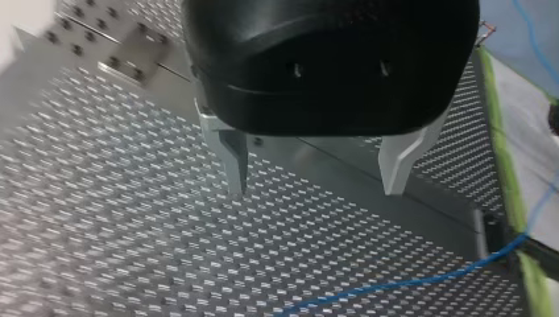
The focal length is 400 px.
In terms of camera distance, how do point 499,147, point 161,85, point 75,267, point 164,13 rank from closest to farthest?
point 75,267, point 161,85, point 164,13, point 499,147

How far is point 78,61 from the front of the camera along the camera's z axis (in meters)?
0.466

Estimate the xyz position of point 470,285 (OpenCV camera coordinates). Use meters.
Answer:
(0.275, 0.170, 0.595)

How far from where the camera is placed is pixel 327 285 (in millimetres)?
471

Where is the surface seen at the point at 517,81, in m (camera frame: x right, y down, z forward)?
(0.678, -0.261, 1.168)

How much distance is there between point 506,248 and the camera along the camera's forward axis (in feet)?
2.256

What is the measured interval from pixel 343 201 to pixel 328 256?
9.3cm

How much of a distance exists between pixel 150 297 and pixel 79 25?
0.345 meters

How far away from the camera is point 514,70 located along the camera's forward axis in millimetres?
1214

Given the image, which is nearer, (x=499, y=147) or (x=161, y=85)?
(x=161, y=85)

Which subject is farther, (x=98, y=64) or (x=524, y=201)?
(x=524, y=201)

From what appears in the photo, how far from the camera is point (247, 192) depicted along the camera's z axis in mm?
485

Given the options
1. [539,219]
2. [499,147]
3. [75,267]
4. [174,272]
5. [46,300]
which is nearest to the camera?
[46,300]

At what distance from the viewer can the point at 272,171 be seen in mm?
523

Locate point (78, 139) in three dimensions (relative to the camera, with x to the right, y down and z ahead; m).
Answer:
(-0.213, -0.033, 0.416)

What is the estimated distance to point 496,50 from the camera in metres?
1.279

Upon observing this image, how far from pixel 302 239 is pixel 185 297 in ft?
0.530

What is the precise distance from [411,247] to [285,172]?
217mm

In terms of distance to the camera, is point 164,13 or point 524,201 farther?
point 524,201

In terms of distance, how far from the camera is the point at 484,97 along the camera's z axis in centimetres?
97.9

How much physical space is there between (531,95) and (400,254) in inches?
35.17

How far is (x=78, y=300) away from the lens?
339 mm

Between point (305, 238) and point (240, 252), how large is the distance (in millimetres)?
91
